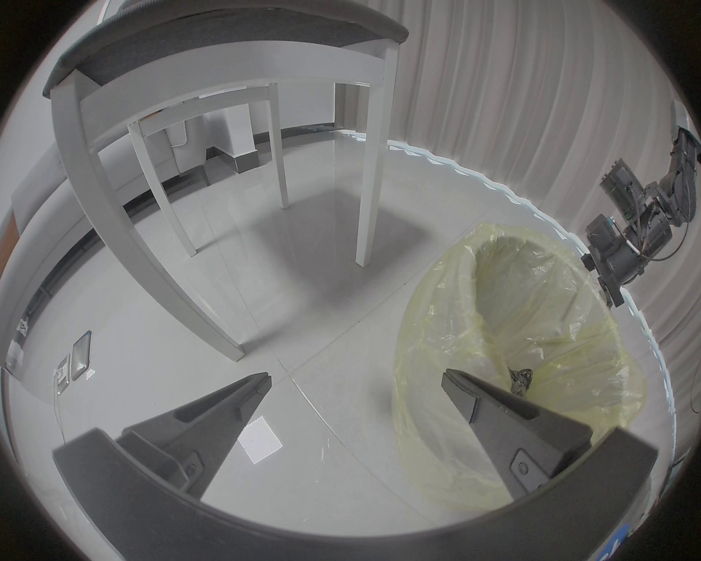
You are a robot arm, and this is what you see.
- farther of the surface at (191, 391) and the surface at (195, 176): surface at (195, 176)
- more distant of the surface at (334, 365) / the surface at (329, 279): surface at (329, 279)
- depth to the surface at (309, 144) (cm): 126
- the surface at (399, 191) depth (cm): 74
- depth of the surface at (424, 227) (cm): 58
